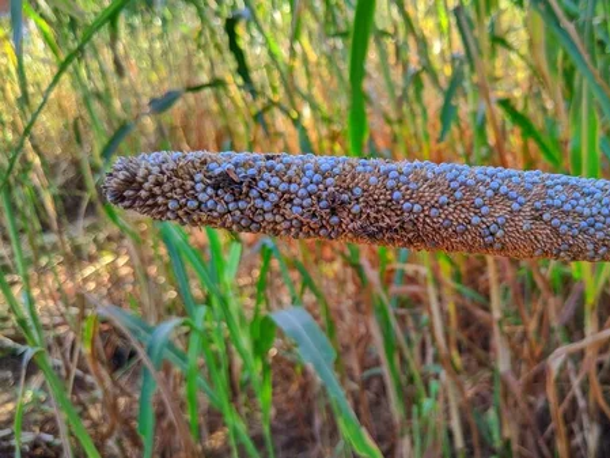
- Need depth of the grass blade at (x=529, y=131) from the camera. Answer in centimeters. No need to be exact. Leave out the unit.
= 80
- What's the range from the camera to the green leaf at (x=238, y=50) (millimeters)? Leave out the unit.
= 812
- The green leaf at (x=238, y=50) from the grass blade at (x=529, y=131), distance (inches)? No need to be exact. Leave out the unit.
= 9
